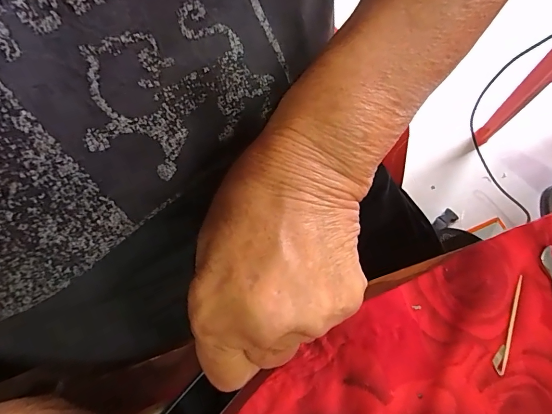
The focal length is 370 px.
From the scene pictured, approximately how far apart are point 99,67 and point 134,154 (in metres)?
0.04

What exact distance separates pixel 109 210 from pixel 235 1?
0.10 meters

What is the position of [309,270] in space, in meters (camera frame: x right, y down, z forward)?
(0.015, 0.026, 0.155)

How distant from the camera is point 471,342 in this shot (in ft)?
0.69

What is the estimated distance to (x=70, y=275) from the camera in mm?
180

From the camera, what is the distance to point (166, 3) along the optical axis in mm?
139

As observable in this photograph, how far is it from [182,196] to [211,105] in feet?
0.17

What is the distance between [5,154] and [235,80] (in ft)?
0.29

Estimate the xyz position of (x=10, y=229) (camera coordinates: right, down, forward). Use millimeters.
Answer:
(-95, 8, 150)

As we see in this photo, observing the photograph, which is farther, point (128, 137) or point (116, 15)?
point (128, 137)

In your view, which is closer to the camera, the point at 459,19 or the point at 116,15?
the point at 116,15

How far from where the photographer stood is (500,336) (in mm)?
214

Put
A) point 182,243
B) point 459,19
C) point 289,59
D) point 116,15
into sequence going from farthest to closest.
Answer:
point 182,243 > point 289,59 > point 459,19 > point 116,15

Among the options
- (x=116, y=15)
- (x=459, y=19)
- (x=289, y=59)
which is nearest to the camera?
(x=116, y=15)

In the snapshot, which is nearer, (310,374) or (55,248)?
(55,248)

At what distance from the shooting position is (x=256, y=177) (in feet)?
0.53

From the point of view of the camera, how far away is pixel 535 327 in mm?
214

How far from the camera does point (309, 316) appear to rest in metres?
0.15

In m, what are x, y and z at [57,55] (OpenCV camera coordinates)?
(-0.070, -0.050, 0.129)

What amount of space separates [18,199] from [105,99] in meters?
0.05

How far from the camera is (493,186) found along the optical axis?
0.75m

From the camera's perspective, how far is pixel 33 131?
13.4 cm

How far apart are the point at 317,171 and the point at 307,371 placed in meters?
0.13
